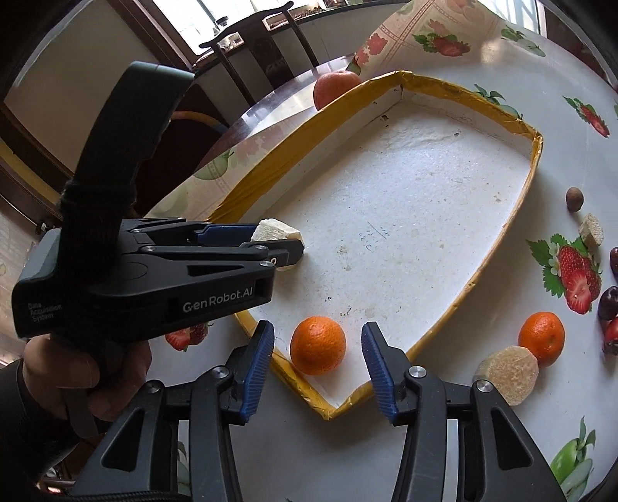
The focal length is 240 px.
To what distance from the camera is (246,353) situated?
0.298ft

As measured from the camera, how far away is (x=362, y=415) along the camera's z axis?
12.8cm

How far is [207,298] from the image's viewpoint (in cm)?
7.9

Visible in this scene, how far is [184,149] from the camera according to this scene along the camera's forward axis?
101.3cm

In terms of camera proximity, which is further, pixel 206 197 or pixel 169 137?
pixel 169 137

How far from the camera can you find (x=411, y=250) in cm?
16.4

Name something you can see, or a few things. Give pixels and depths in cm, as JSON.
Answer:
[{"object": "orange", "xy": [317, 345], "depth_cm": 12.7}]

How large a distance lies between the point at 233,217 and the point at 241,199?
0.062ft

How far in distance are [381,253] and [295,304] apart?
74 mm

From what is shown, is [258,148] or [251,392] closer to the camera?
[251,392]

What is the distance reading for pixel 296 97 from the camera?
1.375 ft

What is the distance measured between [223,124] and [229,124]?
3.2cm

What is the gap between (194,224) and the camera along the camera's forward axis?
0.156 meters

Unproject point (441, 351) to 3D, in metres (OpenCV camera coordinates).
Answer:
(0.081, 0.055, 0.130)

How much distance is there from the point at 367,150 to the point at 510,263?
0.564 feet

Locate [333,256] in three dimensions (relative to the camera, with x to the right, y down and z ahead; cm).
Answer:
(1.4, -0.7, 18.5)

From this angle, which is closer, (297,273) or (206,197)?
(297,273)

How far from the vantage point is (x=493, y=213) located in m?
0.149
